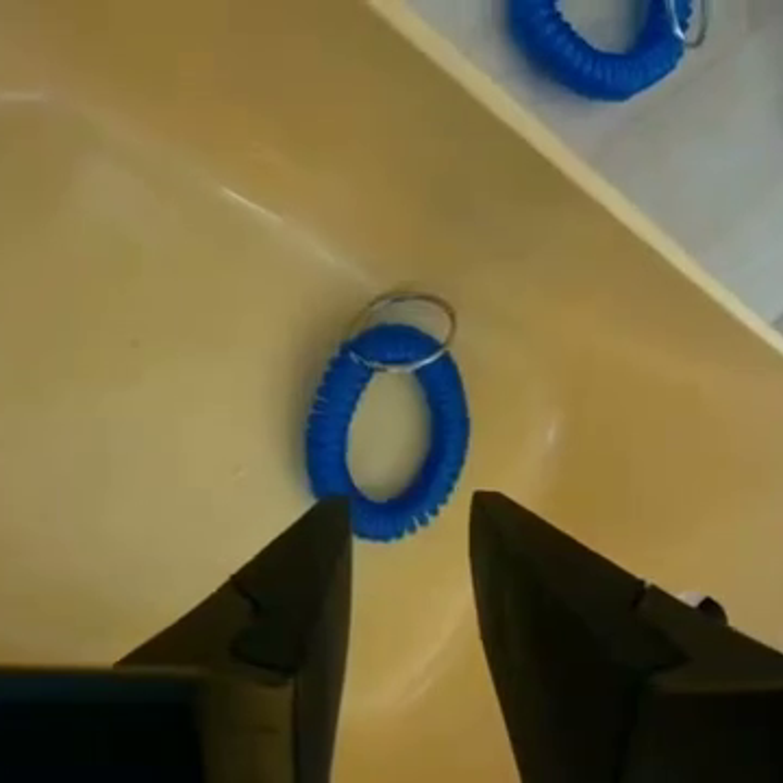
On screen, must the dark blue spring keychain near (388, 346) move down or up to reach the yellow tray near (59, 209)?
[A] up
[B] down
A
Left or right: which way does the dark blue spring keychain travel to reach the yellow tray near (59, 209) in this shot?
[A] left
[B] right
A
